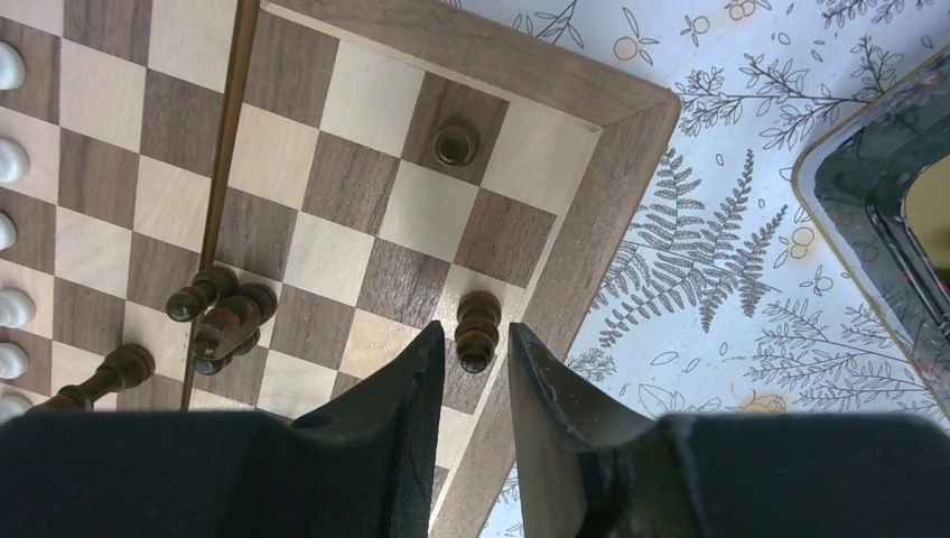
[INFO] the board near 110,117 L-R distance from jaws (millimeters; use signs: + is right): -131
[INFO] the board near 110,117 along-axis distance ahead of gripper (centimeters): 7
